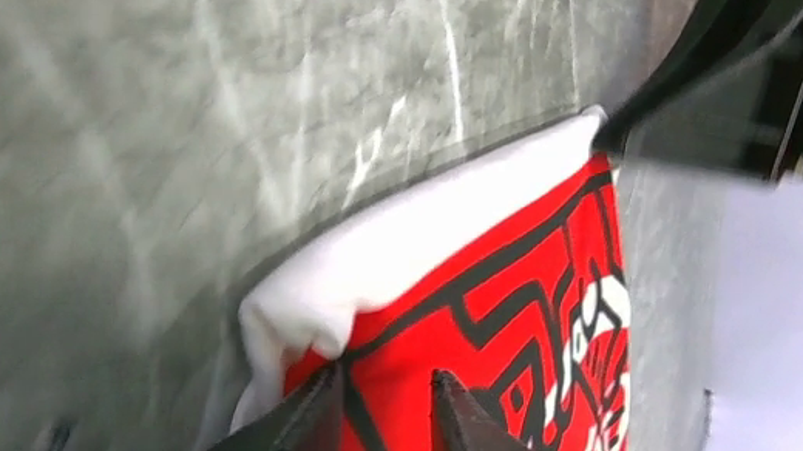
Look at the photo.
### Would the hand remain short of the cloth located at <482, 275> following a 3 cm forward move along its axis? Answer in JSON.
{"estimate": true}

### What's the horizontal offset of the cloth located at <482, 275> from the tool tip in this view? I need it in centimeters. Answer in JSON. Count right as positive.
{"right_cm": 3.0}

